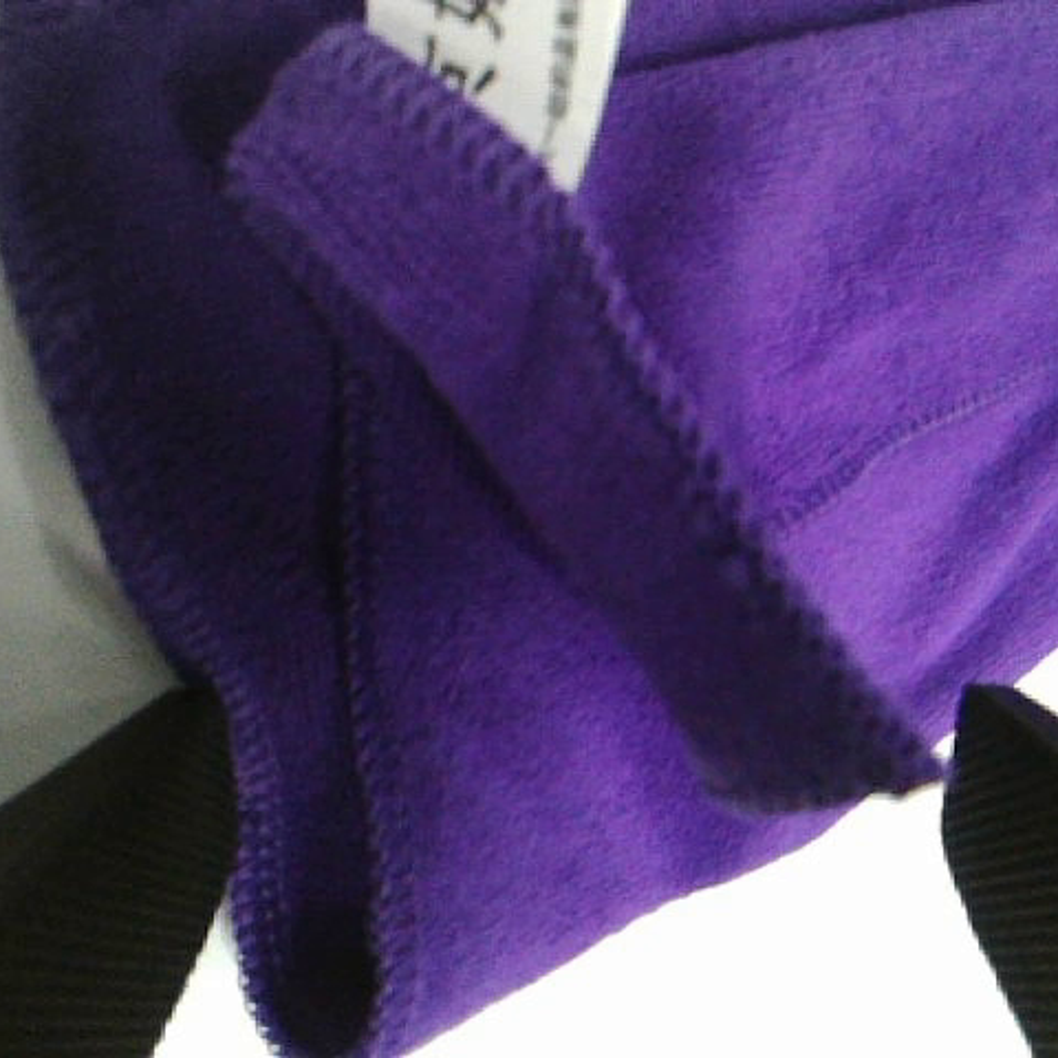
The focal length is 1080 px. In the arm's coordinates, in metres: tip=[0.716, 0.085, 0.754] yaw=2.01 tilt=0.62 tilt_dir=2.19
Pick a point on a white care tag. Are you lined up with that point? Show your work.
White care tag: pixel (492, 67)
Where the gripper would land if lowered vertically: (515, 715)
Error right in the picture ≈ -0.003 m
Error up in the picture ≈ 0.074 m
Picture right, in the arm's axes = (cos(yaw), sin(yaw)) = (cos(2.01), sin(2.01)) = (-0.425, 0.905)
Picture up, in the arm's axes = (-sin(yaw), cos(yaw)) = (-0.905, -0.425)
Move = error right × picture right + error up × picture up = -0.003 × (-0.425, 0.905) + 0.074 × (-0.905, -0.425) = (-0.066, -0.034) m
New position = tip + move = (0.716, 0.085) + (-0.066, -0.034) = (0.650, 0.051) m
Distance to move = √((-0.066)² + (-0.034)²) = 0.074 m
Lined up (within 0.02 m)? 0.074 ≥ 0.02, so no
